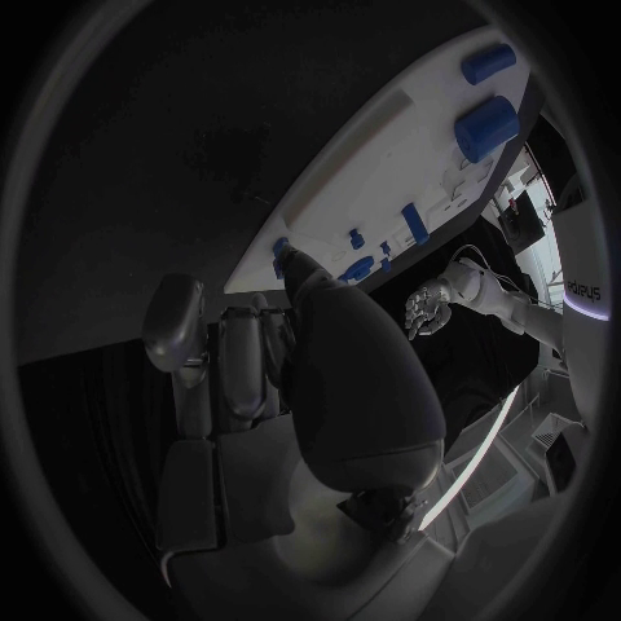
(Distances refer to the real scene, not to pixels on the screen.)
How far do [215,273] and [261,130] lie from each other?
122mm

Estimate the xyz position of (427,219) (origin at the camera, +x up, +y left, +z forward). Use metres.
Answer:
(0.125, -0.211, 0.243)

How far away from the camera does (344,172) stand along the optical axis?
0.338ft

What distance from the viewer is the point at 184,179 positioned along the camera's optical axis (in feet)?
0.244

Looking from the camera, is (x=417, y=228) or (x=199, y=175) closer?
(x=199, y=175)

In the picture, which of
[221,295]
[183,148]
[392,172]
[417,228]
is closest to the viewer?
[183,148]

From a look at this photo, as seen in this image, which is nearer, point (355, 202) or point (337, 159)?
point (337, 159)

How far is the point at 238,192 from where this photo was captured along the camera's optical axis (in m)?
0.102

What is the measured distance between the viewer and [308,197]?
11.9cm

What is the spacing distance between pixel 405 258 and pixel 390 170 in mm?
471

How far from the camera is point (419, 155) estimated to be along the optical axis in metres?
0.104

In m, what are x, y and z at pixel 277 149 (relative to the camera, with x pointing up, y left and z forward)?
(0.078, 0.016, 0.088)

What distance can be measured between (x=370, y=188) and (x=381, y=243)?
0.579 ft

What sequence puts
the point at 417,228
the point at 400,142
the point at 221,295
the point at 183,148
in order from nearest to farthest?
the point at 183,148, the point at 400,142, the point at 417,228, the point at 221,295

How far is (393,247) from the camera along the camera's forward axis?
0.329 meters

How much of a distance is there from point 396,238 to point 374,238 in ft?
0.299

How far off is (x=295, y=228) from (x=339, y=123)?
71 millimetres

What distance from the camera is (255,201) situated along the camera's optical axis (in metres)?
0.114

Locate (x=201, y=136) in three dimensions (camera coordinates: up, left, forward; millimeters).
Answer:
(69, 51, 61)

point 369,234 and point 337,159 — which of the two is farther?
point 369,234

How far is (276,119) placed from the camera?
72 mm

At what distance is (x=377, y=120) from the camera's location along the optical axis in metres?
0.081

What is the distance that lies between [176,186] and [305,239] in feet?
0.403
